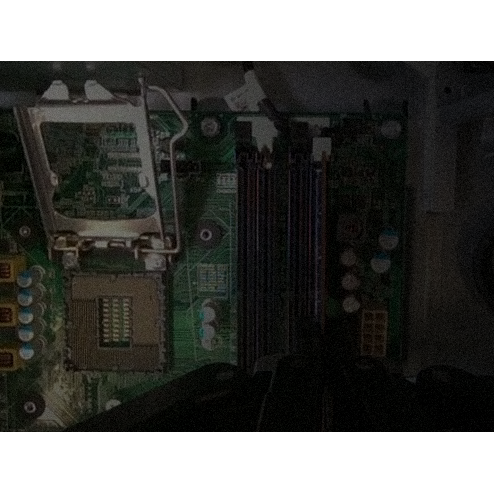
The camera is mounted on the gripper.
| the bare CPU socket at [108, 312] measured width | 0.04m. |
